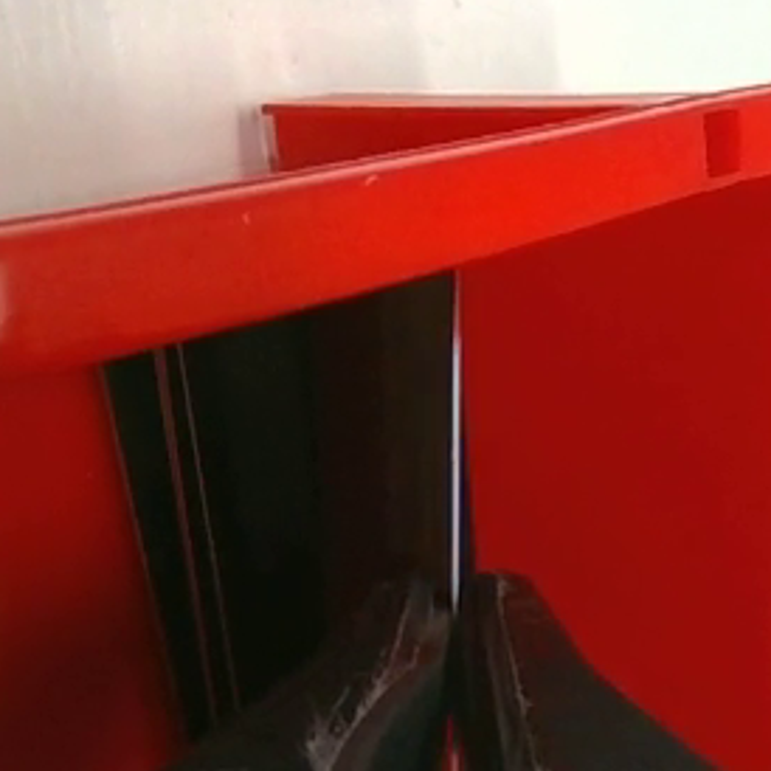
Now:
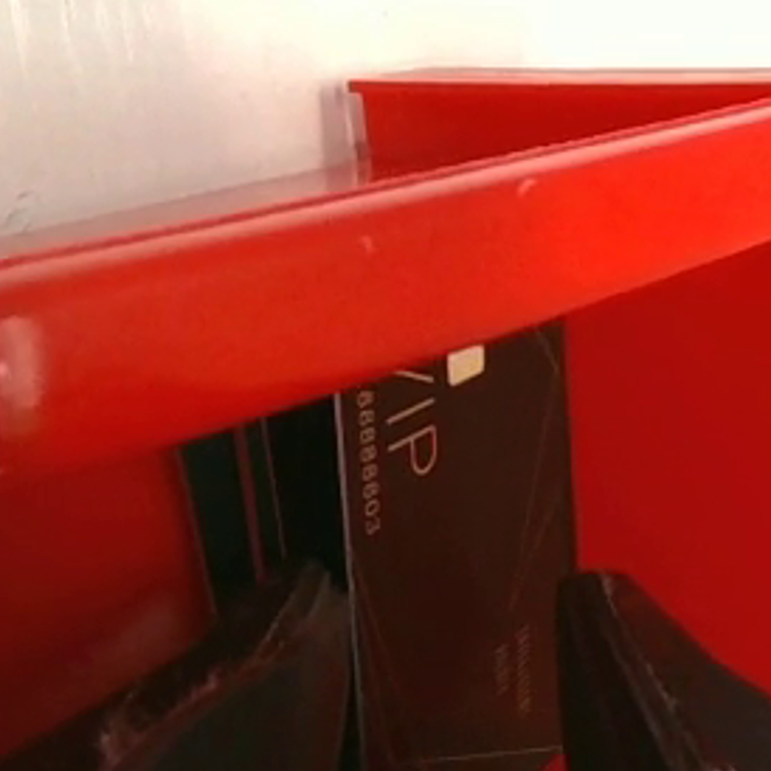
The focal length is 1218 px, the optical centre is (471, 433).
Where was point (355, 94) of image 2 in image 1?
[268, 116]
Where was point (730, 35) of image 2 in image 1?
[607, 74]
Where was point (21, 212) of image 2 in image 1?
out of view
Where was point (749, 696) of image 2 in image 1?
on the gripper
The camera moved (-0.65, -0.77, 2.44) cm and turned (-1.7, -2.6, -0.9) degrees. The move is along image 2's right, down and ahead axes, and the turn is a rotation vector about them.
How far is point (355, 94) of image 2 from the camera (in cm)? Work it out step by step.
Same point in image 1: (268, 116)
Lens distortion: small
Corrected for the turn = (268, 116) rotated by (1.7, 2.6, 0.9) degrees = (328, 77)
Disparity in x = 328 - 355 = -27 px
Pixels from centre = 328 - 471 = -143 px
Depth = (focal length * move right - pixels from centre * move ahead) / disparity = (1218 * (-0.65) - (-143) * 2.44) / (-27) = (-791.7 - (-348.92)) / (-27) = -442.78 / (-27) = 16.4 cm
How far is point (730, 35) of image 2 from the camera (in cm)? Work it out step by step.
Same point in image 1: (607, 74)
Lens distortion: small
Corrected for the turn = (607, 74) rotated by (1.7, 2.6, 0.9) degrees = (671, 35)
Disparity in x = 671 - 730 = -59 px
Pixels from centre = 671 - 471 = 200 px
Depth = (focal length * move right - pixels from centre * move ahead) / disparity = (1218 * (-0.65) - 200 * 2.44) / (-59) = (-791.7 - 488) / (-59) = -1279.7 / (-59) = 21.7 cm
